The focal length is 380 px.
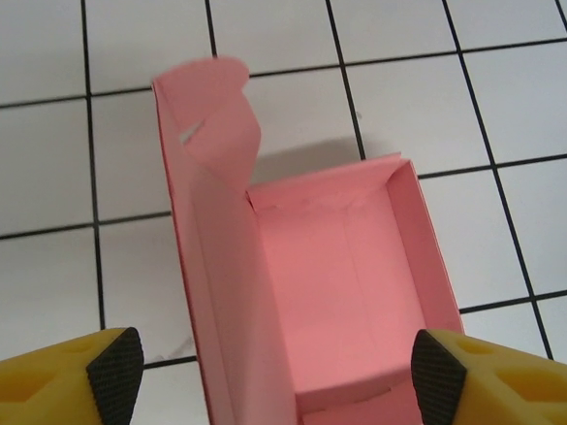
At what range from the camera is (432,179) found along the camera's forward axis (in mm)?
292

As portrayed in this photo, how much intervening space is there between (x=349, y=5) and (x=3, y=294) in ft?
1.121

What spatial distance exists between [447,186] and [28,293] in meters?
0.308

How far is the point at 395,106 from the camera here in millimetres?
302

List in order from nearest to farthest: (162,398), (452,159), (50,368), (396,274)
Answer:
(50,368)
(162,398)
(396,274)
(452,159)

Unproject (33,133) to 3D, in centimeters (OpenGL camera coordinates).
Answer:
(-18.6, 5.9, -27.6)

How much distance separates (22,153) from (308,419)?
27.2 cm

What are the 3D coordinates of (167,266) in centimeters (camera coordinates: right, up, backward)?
(-8.1, -3.7, -26.4)

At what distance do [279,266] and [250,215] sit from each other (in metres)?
0.043

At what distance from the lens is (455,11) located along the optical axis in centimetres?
32.5

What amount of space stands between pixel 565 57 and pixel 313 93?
0.216 meters

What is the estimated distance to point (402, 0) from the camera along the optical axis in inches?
12.73

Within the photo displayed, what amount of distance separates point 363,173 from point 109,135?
7.38 inches

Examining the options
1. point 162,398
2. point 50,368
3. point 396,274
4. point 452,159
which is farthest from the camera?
point 452,159

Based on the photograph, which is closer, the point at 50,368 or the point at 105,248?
the point at 50,368

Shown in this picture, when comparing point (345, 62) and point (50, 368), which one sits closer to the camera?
point (50, 368)

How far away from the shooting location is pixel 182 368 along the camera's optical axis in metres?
0.251

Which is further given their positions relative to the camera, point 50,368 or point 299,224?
point 299,224

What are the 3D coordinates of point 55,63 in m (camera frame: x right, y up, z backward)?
(-0.177, 0.116, -0.289)

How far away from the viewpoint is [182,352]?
253mm

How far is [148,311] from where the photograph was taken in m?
0.257

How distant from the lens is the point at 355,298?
0.269 metres

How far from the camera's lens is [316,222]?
0.913ft
